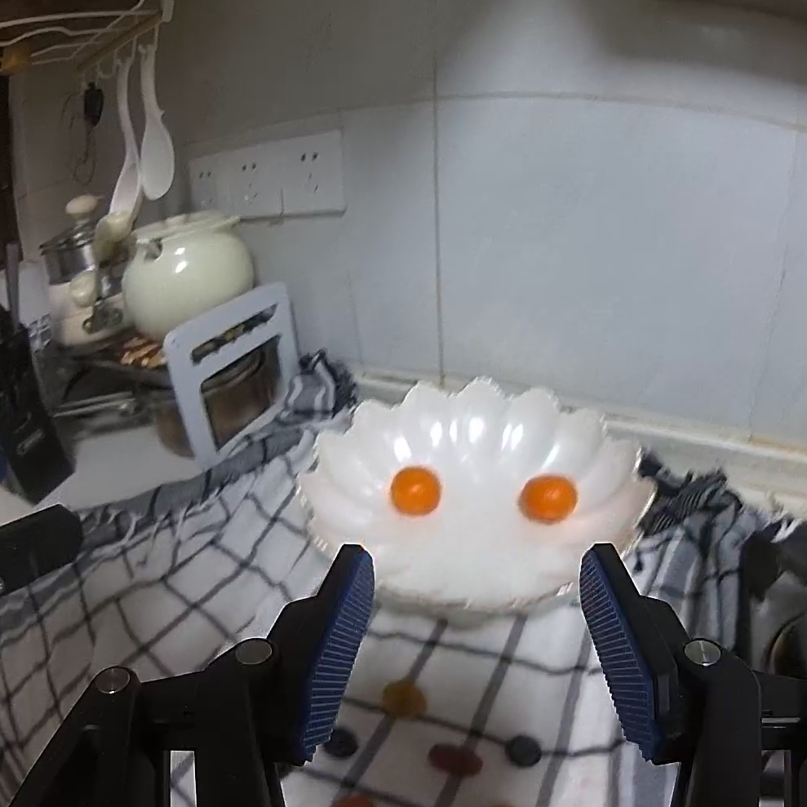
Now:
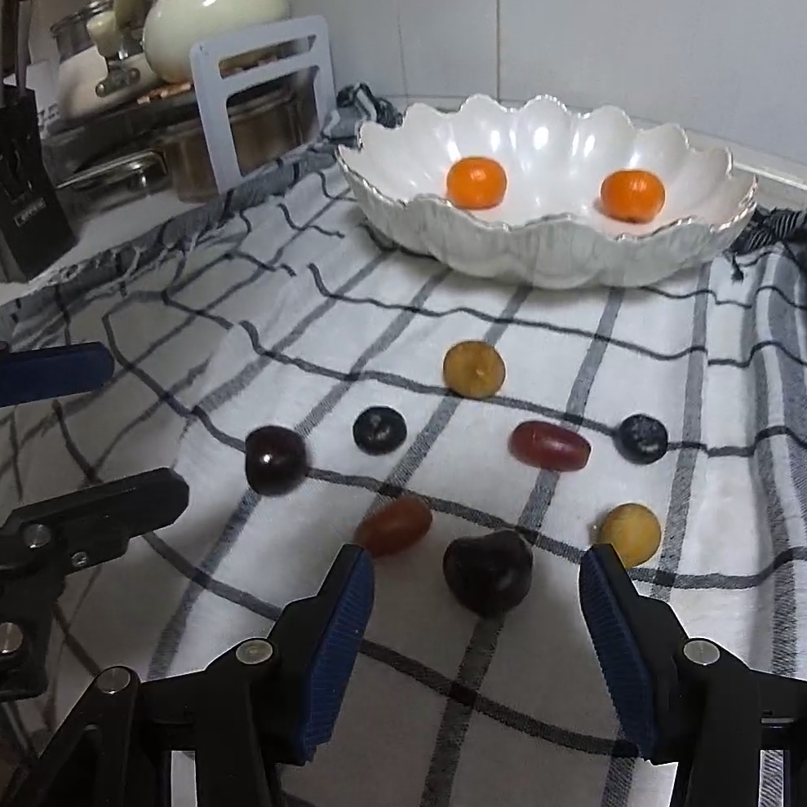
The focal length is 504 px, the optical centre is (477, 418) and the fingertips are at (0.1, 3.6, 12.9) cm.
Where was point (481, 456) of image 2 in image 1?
[408, 764]
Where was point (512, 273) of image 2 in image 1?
[438, 606]
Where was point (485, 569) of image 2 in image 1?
out of view
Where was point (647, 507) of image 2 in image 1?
out of view
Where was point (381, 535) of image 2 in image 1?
out of view
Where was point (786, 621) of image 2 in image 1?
out of view
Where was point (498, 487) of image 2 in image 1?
[419, 785]
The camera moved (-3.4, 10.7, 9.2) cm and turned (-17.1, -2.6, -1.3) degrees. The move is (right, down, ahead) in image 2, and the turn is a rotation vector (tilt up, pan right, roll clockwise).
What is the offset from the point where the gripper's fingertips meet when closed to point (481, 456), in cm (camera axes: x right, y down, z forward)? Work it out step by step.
In image 1: (408, 764)
Lens distortion: too large to triangulate
Estimated depth: about 20.7 cm
Right of the camera = (x - centre x) * depth / focal length = (481 - 477) * 20.7 / 504 = 0.2 cm
Down from the camera = (y - centre y) * depth / focal length = (456 - 418) * 20.7 / 504 = 1.6 cm
From the fingertips = (right, down, depth) - fingertips = (0.2, 1.6, 20.7) - (0.1, 3.6, 12.9) = (0.1, -2.0, 7.8) cm
Between the fingers? no
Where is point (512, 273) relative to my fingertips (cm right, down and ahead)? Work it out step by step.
In image 1: (438, 606)
Lens distortion: too large to triangulate
Estimated depth: about 26.0 cm
Right of the camera: about 1.9 cm
Down from the camera: about -7.7 cm
From the fingertips = (right, down, depth) - fingertips = (1.9, -7.7, 26.0) - (0.1, 3.6, 12.9) = (1.8, -11.3, 13.1) cm
Between the fingers? no
